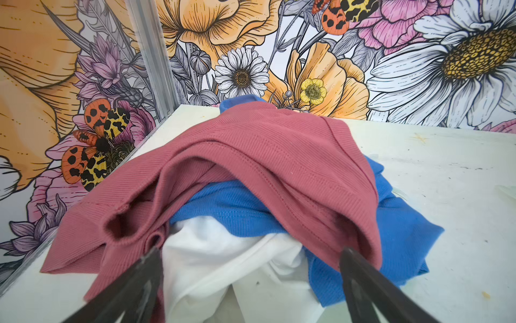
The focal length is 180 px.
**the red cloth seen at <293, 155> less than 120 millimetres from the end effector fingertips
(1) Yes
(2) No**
1

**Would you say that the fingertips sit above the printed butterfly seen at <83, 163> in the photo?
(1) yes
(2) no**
2

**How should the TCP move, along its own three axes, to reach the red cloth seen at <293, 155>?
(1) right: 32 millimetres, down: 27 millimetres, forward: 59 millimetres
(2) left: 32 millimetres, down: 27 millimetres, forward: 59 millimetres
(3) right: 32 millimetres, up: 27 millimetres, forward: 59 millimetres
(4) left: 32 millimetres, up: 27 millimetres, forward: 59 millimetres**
3

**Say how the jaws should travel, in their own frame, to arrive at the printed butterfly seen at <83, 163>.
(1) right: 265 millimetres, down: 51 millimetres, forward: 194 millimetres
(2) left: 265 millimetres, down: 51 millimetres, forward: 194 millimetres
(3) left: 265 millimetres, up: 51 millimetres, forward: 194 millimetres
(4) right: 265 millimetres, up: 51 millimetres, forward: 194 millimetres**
2

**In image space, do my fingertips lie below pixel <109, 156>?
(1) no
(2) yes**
2

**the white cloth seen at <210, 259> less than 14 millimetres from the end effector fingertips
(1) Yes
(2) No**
2

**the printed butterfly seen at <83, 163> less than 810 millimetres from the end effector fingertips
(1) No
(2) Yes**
2

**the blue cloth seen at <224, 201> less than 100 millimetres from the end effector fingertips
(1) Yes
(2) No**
1

